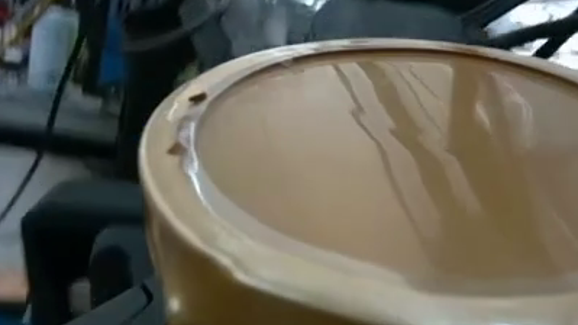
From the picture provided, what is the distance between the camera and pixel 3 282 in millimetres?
646

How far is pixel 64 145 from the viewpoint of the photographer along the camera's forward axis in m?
0.99

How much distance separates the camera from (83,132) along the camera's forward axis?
100.1 cm

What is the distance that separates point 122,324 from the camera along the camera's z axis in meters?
0.07
